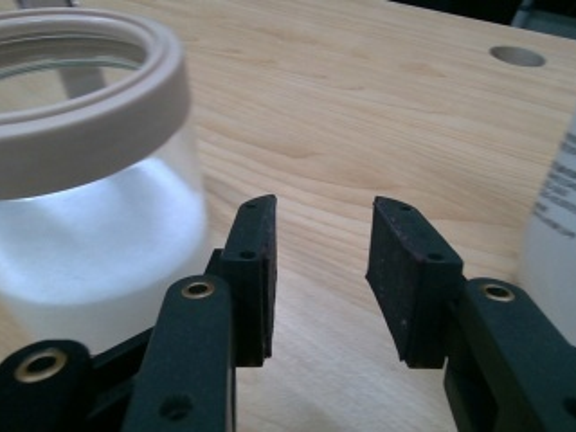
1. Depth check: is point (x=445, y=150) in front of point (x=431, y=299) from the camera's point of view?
no
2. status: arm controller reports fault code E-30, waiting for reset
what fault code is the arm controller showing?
the arm controller is showing fault code E-30.
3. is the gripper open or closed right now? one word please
open
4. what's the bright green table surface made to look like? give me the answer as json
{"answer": "the table surface isn't bright green, it's a pale tan with a wood grain look"}
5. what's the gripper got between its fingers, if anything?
nothing, it's empty
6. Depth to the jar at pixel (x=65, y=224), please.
97 mm, roughly.
